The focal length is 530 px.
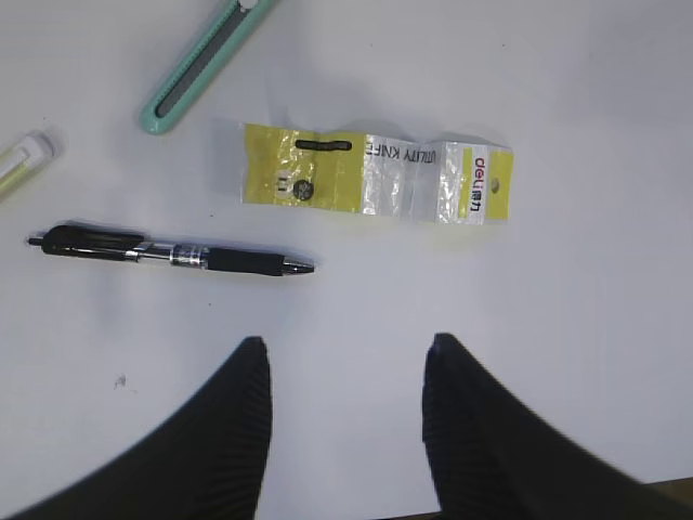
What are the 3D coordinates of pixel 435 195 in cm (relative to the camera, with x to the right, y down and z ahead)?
(4.2, -2.1, 25.6)

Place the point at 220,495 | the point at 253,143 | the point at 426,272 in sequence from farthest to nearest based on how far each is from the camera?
the point at 426,272 > the point at 253,143 > the point at 220,495

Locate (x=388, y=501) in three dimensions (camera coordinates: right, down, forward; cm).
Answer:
(2.2, 14.2, 29.0)

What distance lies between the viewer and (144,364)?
0.937 feet

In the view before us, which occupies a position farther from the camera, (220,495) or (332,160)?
(332,160)

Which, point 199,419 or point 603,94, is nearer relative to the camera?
point 199,419

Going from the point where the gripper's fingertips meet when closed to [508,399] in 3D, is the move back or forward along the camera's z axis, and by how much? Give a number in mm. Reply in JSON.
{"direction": "back", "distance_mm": 32}

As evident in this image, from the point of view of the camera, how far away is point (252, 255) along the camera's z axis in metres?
0.270

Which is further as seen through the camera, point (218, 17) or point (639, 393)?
point (639, 393)

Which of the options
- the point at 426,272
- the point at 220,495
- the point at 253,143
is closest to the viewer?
the point at 220,495

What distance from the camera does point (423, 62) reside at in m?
0.265

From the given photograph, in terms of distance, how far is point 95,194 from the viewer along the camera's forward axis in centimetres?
27.7

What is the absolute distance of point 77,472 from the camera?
0.962 ft

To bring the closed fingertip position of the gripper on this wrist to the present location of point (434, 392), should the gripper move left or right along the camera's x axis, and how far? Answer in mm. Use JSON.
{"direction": "right", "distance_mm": 18}

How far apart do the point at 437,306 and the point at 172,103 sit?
169mm

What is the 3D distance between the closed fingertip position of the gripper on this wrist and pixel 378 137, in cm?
15.7

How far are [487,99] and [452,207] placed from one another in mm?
60

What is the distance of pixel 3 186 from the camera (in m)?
0.267

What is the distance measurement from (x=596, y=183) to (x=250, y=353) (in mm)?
224

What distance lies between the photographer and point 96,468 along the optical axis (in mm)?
293

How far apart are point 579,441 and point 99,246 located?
0.884 feet

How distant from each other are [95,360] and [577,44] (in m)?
0.295

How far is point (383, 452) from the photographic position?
28.8 cm

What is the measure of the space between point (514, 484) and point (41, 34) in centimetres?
30.0

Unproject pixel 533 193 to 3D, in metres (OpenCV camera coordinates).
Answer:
(0.094, -0.024, 0.271)

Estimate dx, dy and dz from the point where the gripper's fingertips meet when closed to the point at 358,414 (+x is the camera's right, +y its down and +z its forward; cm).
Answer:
(0.7, 6.8, 16.5)

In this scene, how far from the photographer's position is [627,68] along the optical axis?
0.861ft
